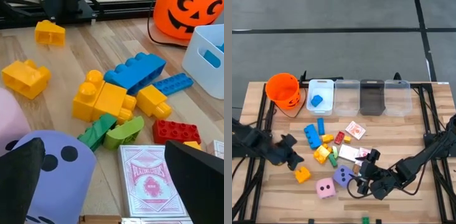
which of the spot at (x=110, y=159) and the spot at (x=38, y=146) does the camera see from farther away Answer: spot at (x=110, y=159)
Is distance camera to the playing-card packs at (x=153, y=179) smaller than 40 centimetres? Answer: yes
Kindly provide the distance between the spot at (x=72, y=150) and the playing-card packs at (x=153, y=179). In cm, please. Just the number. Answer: 12.0
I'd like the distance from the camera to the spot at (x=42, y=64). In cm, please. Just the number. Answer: 38.6
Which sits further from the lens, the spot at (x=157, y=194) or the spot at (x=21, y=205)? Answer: spot at (x=157, y=194)
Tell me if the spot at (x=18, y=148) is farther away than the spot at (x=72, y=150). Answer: no
